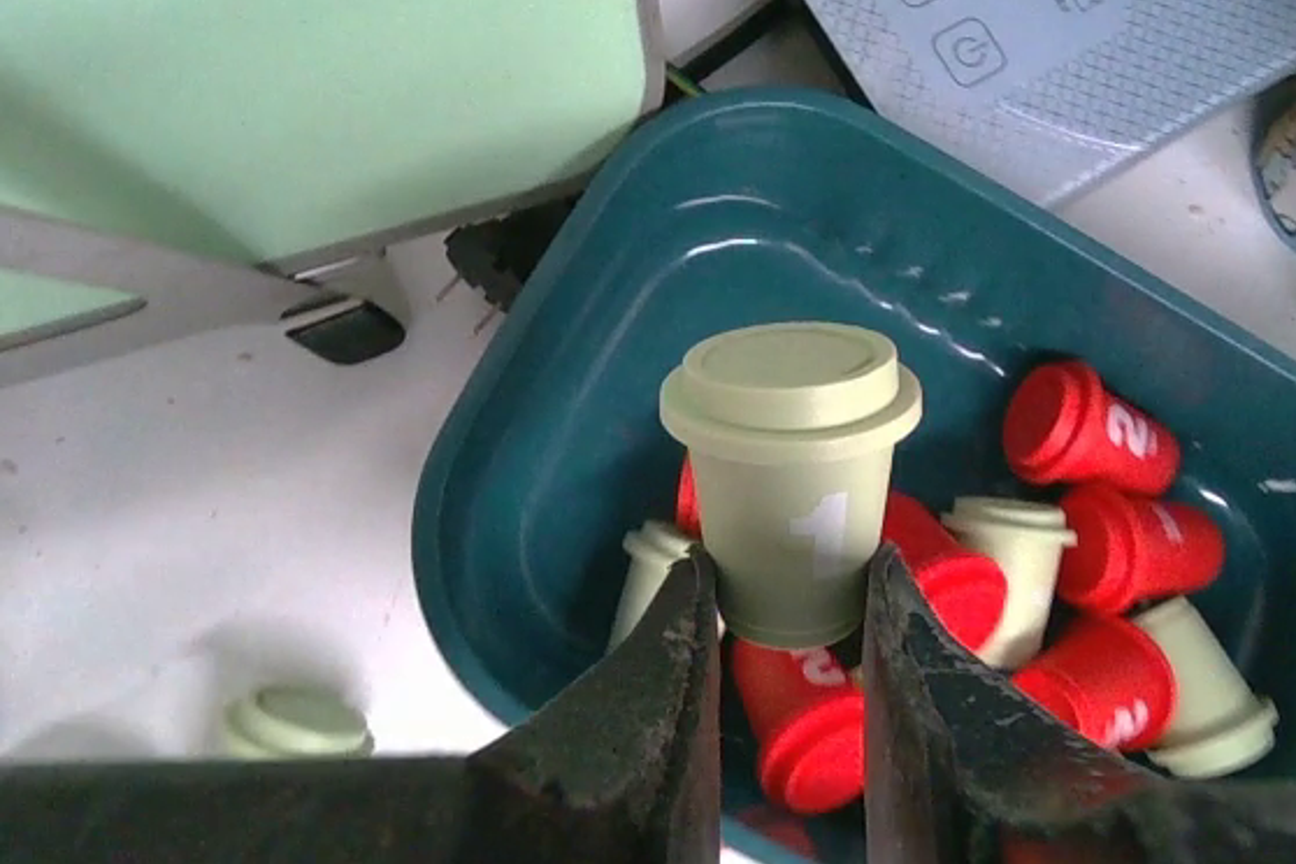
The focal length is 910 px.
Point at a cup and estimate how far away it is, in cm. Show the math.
Location: (1025, 535)
Edge pixels: (1002, 499), (1039, 648)
Apparent size = sqrt((1039 - 1002)^2 + (648 - 499)^2) = 154 px
Actual size: about 4.2 cm
Depth = focal length * actual size / apparent size = 910 * 4.2 / 154 = 24.8 cm
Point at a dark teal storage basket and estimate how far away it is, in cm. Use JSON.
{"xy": [751, 207], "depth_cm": 25.9}
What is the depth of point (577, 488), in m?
0.254
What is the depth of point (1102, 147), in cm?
24.6
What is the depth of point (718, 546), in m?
0.134
